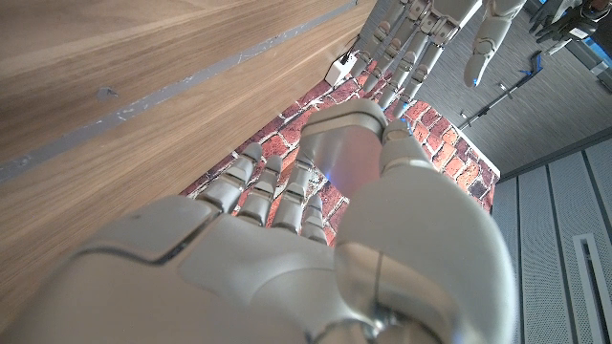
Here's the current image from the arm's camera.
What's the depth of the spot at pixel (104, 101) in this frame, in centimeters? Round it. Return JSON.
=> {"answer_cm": 21}
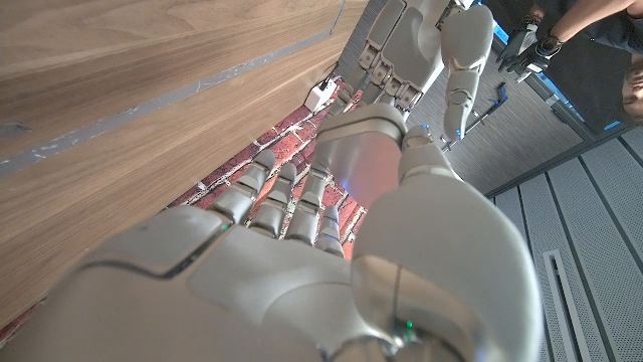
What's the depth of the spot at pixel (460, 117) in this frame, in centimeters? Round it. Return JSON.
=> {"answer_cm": 19}
